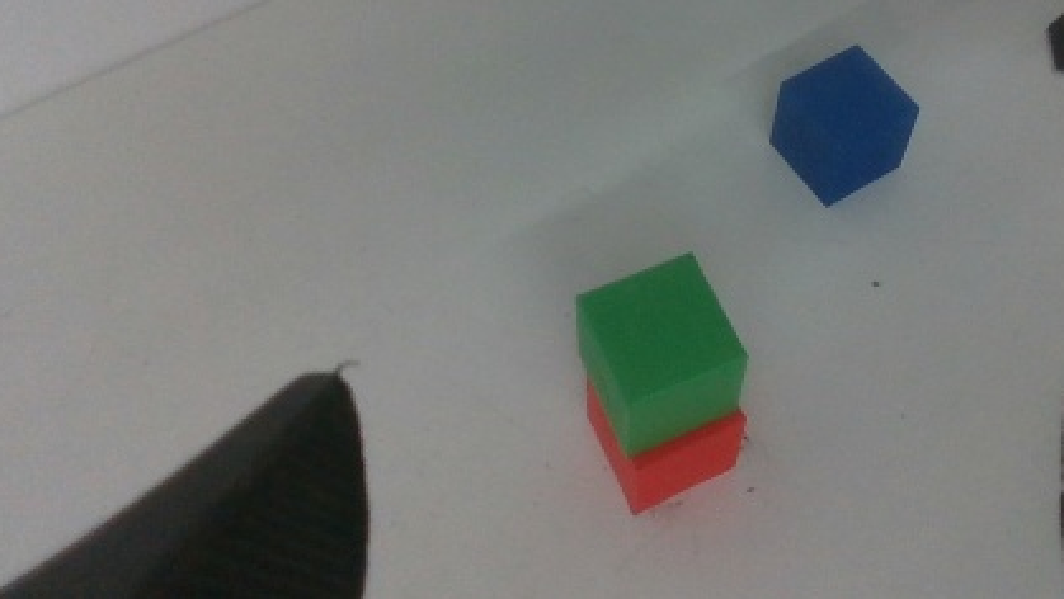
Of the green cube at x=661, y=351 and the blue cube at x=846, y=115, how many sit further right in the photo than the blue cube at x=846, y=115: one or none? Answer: None.
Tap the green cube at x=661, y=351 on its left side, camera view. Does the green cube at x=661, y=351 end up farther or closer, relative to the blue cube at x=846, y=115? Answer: Closer.
